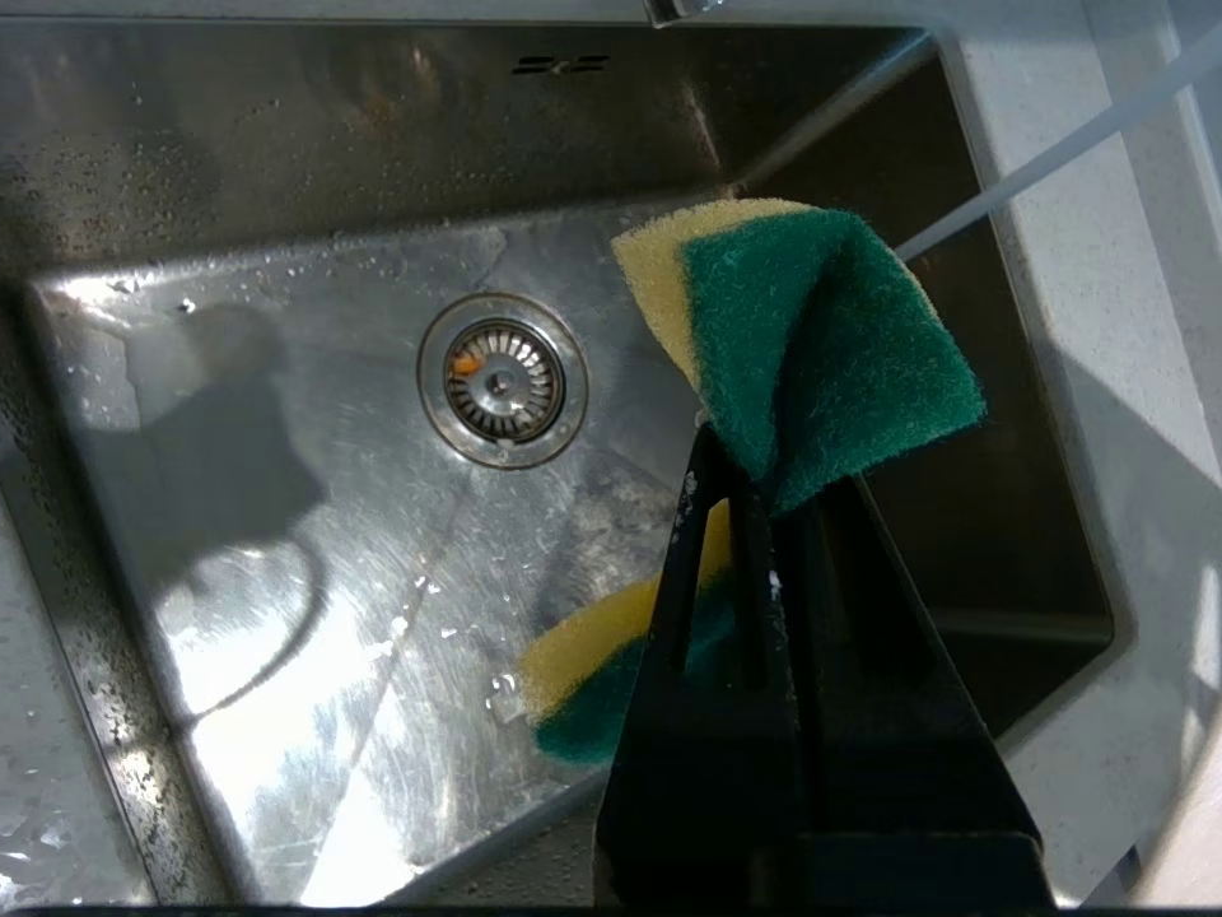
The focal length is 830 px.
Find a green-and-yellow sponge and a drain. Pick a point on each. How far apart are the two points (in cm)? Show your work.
Green-and-yellow sponge: at (802, 335), depth ≈ 11.4 cm
Drain: at (503, 367), depth ≈ 55.4 cm
Gap across the image ≈ 15.2 cm
Depth gap = 55.4 - 11.4 = 44.0 cm
Straight-line distance = √(gap across the image² + depth gap²) = √(15.2² + 44.0²) = 46.6 cm
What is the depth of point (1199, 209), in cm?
53.3
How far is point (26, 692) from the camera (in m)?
0.225
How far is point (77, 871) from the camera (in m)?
0.223
